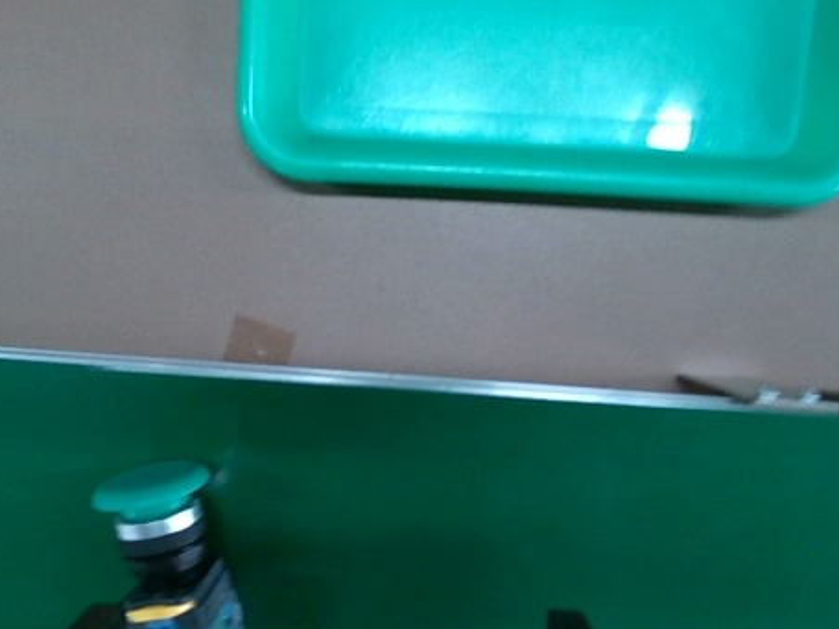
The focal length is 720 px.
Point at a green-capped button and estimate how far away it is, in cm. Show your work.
Position in the image: (150, 493)
Endpoints: (95, 508), (209, 476)
Size in the image = √((209 - 95)² + (508 - 476)²) = 118 px
Physical size ≈ 4.1 cm
Distance from the camera = focal length · physical size / size in the image = 720 · 4.1 / 118 = 25.0 cm
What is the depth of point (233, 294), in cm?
32.0
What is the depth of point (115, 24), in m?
0.307
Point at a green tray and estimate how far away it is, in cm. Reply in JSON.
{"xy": [703, 61], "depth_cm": 29.4}
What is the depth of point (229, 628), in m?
0.254
